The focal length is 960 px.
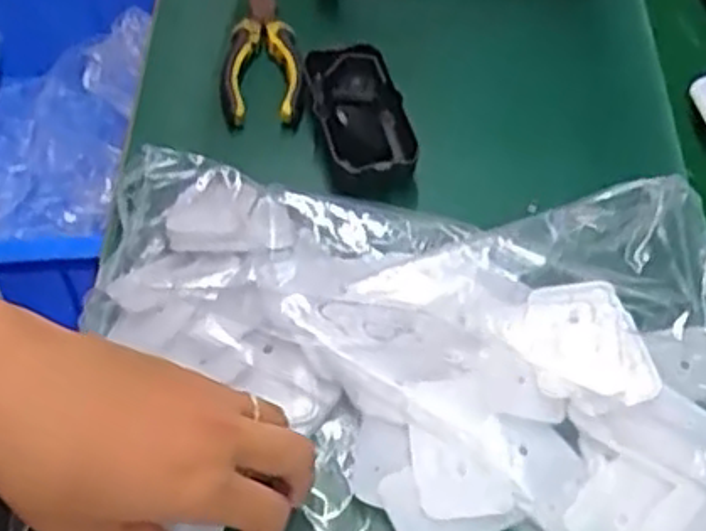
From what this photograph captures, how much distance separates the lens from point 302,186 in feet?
1.83

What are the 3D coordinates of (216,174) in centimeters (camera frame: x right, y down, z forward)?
(-7.7, -5.1, 54.8)

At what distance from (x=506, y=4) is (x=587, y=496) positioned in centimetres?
40.4

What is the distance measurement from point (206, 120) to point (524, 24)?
25.1 cm

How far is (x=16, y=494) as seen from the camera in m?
0.34

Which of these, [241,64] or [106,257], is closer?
[106,257]

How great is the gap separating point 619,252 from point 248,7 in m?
0.33

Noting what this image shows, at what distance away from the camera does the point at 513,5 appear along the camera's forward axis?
72.0 cm

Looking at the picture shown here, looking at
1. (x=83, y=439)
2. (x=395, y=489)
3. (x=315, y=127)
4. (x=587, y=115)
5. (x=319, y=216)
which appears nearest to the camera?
(x=83, y=439)

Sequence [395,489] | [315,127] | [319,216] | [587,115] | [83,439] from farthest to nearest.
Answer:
[587,115], [315,127], [319,216], [395,489], [83,439]

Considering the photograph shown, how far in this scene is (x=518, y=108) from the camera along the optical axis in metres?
0.71

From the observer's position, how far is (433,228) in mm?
548

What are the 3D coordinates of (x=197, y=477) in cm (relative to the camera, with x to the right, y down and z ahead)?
(-6.0, 8.2, 36.2)

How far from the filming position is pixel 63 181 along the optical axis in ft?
2.91

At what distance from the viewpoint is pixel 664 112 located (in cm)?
65.9

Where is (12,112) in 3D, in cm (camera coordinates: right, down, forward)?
(-34.5, -15.4, 98.4)

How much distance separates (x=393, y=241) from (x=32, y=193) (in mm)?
509

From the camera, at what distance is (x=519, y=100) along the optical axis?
0.72m

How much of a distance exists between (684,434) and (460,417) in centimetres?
10.3

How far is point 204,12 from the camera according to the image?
2.285ft

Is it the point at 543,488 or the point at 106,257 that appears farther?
the point at 106,257

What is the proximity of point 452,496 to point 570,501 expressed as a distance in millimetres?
57

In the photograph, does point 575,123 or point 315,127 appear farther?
point 575,123
